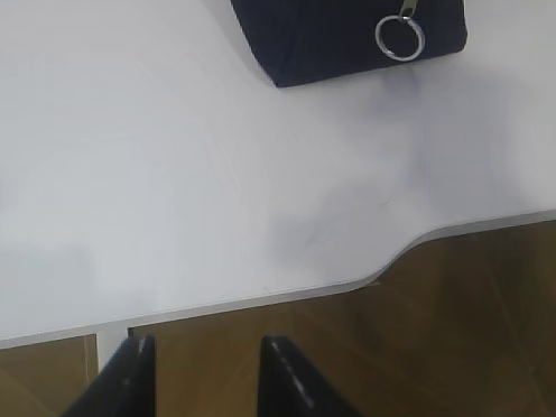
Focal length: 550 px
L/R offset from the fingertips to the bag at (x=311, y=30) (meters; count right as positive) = +0.067
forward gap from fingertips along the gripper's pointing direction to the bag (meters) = 0.271
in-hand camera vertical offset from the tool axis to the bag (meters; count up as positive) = +0.069
